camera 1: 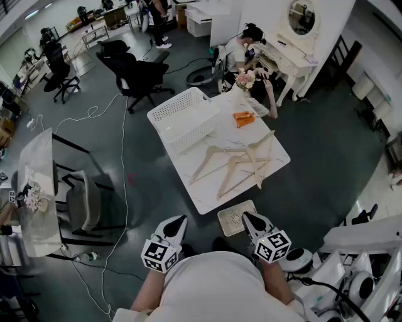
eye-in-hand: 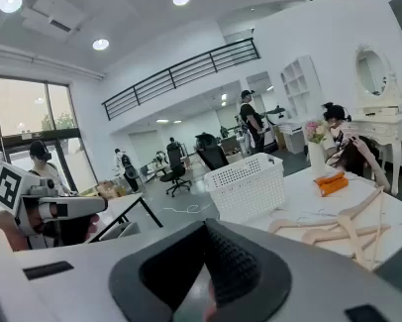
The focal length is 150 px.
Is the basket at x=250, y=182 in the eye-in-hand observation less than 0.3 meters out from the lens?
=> no
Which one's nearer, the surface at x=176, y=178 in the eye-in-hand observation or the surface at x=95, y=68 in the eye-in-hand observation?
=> Going with the surface at x=176, y=178 in the eye-in-hand observation.
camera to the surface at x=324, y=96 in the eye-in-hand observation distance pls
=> The camera is 2.05 meters from the surface at x=324, y=96 in the eye-in-hand observation.
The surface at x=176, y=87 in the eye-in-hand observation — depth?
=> Around 4.64 meters.
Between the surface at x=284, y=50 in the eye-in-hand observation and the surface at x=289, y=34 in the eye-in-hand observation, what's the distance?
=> Roughly 0.45 meters in a straight line.
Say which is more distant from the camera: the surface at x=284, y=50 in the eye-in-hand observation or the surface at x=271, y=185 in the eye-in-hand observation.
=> The surface at x=284, y=50 in the eye-in-hand observation is the farther one.
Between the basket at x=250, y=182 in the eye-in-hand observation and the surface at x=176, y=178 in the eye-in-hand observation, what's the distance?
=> Around 3.13 meters.
